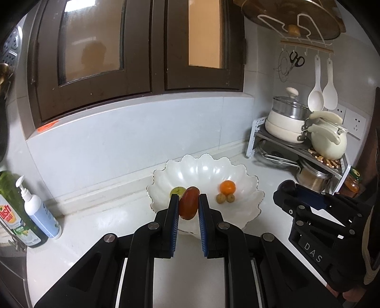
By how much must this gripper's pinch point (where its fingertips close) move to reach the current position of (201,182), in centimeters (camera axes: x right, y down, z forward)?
(3.9, 3.3, 31.2)

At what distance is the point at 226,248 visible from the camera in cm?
6.4

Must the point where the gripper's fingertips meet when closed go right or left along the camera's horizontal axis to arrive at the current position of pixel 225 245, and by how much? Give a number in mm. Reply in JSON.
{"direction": "right", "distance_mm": 20}

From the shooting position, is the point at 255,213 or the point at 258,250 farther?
the point at 255,213

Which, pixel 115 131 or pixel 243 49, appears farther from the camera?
pixel 243 49

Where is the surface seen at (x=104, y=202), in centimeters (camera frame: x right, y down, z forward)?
(-24.6, 12.2, 36.5)

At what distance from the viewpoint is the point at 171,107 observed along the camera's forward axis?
36.7 cm

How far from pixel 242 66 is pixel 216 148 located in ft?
1.232

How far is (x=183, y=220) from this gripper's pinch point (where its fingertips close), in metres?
0.221

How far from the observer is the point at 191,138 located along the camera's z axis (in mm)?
453

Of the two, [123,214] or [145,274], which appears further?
[123,214]

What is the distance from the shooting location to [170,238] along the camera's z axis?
0.237ft

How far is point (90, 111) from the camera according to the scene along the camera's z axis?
0.924 feet

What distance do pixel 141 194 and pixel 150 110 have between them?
0.240 m

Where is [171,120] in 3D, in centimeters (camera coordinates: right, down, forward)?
(-4.6, -11.1, 38.5)

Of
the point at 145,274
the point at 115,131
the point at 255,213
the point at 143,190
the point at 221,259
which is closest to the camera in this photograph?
the point at 145,274

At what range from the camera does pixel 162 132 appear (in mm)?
388

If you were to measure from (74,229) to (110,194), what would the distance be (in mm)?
152

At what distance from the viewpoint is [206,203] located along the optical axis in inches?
4.17

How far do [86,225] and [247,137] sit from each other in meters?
0.690

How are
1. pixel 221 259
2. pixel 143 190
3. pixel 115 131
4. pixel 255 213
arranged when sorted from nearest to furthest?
pixel 221 259, pixel 255 213, pixel 115 131, pixel 143 190

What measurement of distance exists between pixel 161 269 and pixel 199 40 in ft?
2.122

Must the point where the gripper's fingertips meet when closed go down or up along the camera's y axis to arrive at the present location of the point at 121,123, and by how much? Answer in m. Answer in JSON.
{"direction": "up", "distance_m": 0.125}

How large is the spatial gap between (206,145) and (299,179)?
38.4cm

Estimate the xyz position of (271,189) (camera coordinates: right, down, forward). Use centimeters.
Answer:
(27.5, 9.5, 42.1)

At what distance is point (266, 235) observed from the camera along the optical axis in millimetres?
64

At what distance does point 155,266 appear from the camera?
0.231 m
